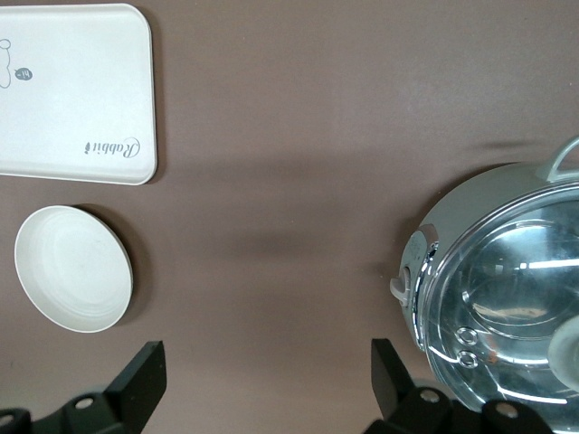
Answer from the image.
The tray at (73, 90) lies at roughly 0.462 metres from the camera.
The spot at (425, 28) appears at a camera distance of 0.361 metres.
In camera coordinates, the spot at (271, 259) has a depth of 0.461 metres.
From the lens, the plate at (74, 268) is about 0.535 metres away.
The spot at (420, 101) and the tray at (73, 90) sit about 0.440 metres from each other.
